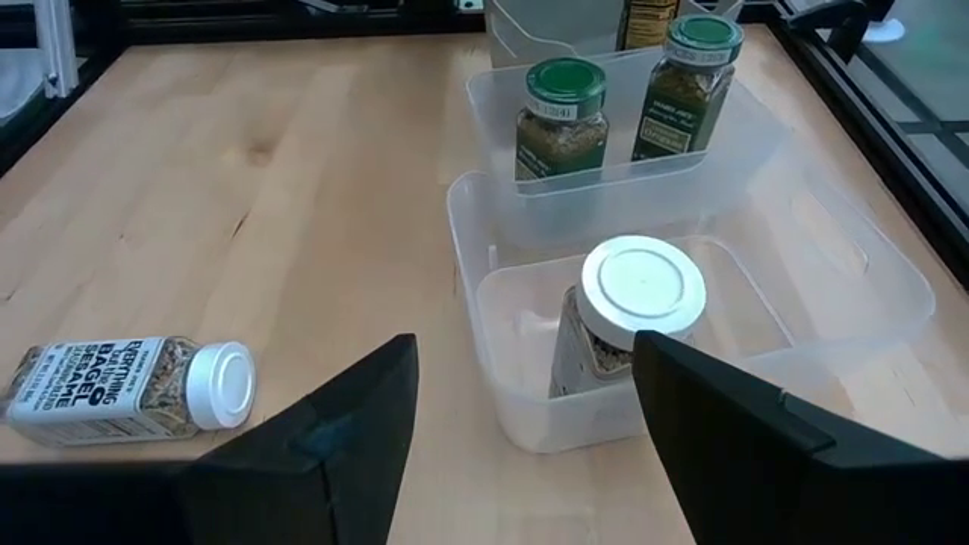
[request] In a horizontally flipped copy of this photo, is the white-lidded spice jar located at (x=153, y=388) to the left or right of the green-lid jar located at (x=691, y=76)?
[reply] Right.
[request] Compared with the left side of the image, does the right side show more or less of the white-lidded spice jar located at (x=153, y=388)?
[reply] Less.
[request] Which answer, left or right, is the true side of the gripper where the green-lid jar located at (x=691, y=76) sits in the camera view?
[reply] Right.
